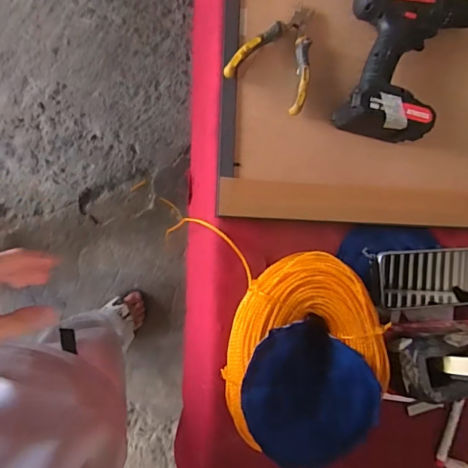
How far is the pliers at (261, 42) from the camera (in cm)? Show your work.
Edge pixels: (297, 9), (296, 115)
Actual size parallel to the image plane ≈ 14.0 cm
Size in the image = √((297 - 296)² + (115 - 9)²) = 106 px
Focal length ≈ 440 px
Depth = focal length × actual size / size in the image = 440 × 14.0 / 106 = 58.1 cm
